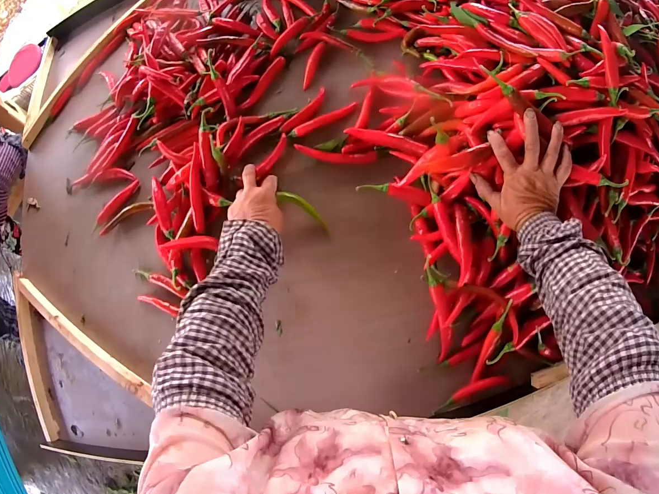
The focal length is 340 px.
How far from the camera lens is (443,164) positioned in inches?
16.65

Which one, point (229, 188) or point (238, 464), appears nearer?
point (238, 464)

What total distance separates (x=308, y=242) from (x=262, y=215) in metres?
0.102

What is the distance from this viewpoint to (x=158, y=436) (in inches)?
8.57

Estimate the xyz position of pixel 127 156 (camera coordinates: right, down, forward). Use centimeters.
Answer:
(-39.6, -17.1, 56.7)

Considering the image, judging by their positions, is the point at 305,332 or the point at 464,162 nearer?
the point at 464,162

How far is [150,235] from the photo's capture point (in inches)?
21.24

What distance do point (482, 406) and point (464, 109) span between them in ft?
1.534

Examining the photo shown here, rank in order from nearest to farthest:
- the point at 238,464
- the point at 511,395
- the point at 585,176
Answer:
the point at 238,464 → the point at 585,176 → the point at 511,395

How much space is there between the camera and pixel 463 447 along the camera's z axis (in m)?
0.215

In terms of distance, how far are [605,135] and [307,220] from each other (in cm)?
47.8

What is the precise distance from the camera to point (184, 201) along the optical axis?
1.751 feet

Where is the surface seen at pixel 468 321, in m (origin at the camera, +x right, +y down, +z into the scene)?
(0.209, 0.116, 0.483)

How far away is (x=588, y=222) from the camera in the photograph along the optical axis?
0.380 meters

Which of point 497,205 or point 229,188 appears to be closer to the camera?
point 497,205

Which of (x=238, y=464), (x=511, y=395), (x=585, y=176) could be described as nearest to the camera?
(x=238, y=464)

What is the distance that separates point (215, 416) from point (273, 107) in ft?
1.633

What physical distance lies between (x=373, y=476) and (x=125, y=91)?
738mm

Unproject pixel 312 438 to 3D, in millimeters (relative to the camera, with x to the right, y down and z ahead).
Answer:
(-16, 168, 265)

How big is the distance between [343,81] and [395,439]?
21.67 inches

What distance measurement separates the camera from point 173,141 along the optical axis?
22.38 inches

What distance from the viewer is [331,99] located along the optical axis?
0.563 meters

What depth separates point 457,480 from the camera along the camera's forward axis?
175 millimetres
